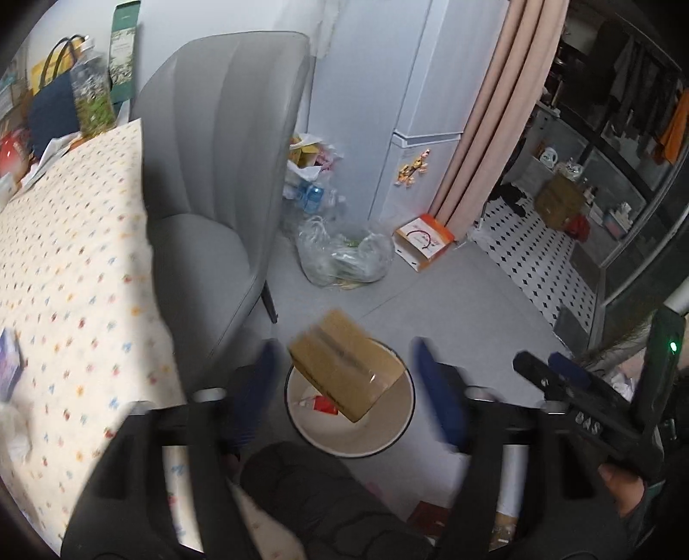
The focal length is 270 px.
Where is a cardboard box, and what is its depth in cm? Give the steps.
Position in the image: (422, 240)
Opposite edges: (406, 225), (438, 257)
Span in pixels = sqrt((438 - 406)^2 + (257 - 225)^2) = 45 px
True span ≈ 21.3 cm
Distance from the camera = focal length * true span / span in pixels = 270 * 21.3 / 45 = 127.8 cm
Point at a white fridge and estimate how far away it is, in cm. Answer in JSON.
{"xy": [398, 80], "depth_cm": 64.5}
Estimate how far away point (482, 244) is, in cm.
144.3
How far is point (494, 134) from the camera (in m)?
0.876
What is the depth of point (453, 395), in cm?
7.7
